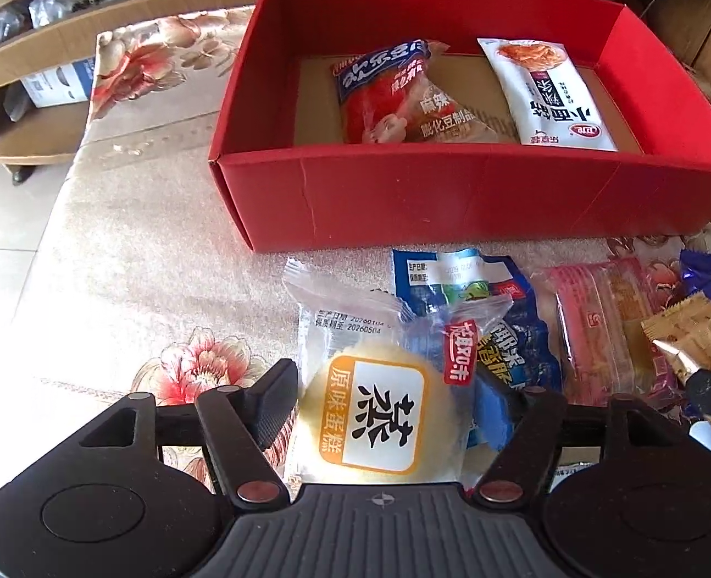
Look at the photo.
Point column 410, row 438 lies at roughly 11.5 cm from the camera.
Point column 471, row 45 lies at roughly 26.4 cm from the camera.
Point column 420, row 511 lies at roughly 5.7 cm from the camera.
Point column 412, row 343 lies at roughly 12.3 cm from the camera.
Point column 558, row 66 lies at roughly 23.1 cm from the camera.
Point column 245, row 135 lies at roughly 16.7 cm from the camera.
